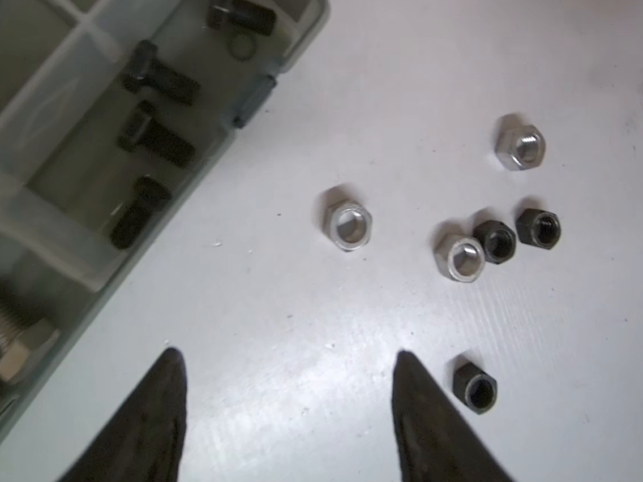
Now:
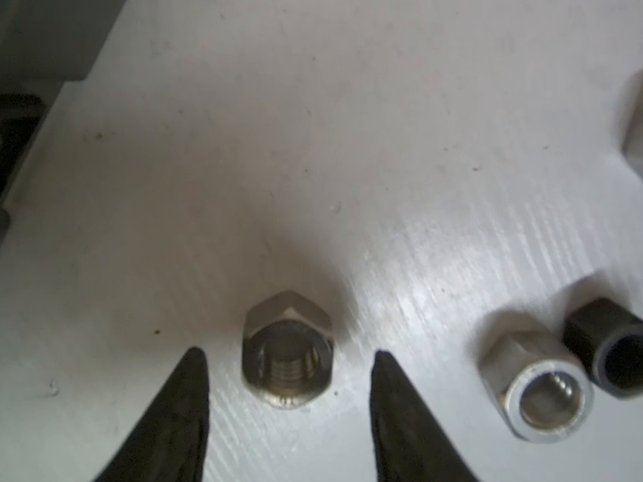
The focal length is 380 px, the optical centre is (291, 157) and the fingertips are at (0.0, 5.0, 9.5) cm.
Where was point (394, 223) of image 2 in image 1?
[396, 173]
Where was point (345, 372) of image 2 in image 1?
[374, 238]
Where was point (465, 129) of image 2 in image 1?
[429, 133]
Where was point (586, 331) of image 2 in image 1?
[482, 230]
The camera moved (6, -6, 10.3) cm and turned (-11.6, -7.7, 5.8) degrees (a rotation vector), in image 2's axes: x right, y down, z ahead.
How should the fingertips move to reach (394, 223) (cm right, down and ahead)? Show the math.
In image 1: (396, 173)
Lens distortion: small
Without the rotation = (396, 173) rotated by (11.6, 7.7, -5.8) degrees = (453, 80)
Disparity in y = 80 - 223 = -143 px
Pixels from centre = 80 - 157 = -77 px
Depth = (focal length * move down - pixels from centre * move ahead) / disparity = (380 * (-6) - (-77) * 10.3) / (-143) = (-2280 - (-793.1)) / (-143) = -1486.9 / (-143) = 10.4 cm
Right of the camera = (x - centre x) * depth / focal length = (394 - 291) * 10.4 / 380 = 2.8 cm
Down from the camera = (y - centre y) * depth / focal length = (223 - 157) * 10.4 / 380 = 1.8 cm
From the fingertips = (right, down, depth) - fingertips = (2.8, 1.8, 10.4) - (0.0, 5.0, 9.5) = (2.8, -3.2, 0.9) cm
Between the fingers? no
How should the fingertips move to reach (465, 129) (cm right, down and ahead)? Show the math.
In image 1: (429, 133)
Lens distortion: small
Without the rotation = (429, 133) rotated by (11.6, 7.7, -5.8) degrees = (490, 31)
Disparity in y = 31 - 129 = -98 px
Pixels from centre = 31 - 157 = -126 px
Depth = (focal length * move down - pixels from centre * move ahead) / disparity = (380 * (-6) - (-126) * 10.3) / (-98) = (-2280 - (-1297.8)) / (-98) = -982.2 / (-98) = 10.0 cm
Right of the camera = (x - centre x) * depth / focal length = (465 - 291) * 10.0 / 380 = 4.6 cm
Down from the camera = (y - centre y) * depth / focal length = (129 - 157) * 10.0 / 380 = -0.7 cm
From the fingertips = (right, down, depth) - fingertips = (4.6, -0.7, 10.0) - (0.0, 5.0, 9.5) = (4.6, -5.7, 0.5) cm
Between the fingers? no
